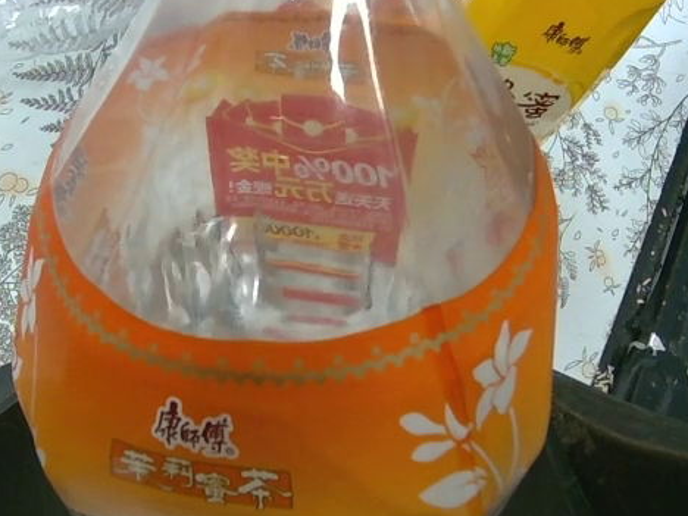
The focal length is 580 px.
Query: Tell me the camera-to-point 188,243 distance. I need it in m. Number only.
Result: 0.064
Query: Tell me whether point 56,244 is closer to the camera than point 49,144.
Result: Yes
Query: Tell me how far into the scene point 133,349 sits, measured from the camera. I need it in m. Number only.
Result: 0.059
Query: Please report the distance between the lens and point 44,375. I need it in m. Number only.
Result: 0.067
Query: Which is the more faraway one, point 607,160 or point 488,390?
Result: point 607,160
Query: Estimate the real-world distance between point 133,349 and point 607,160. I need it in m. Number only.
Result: 0.356
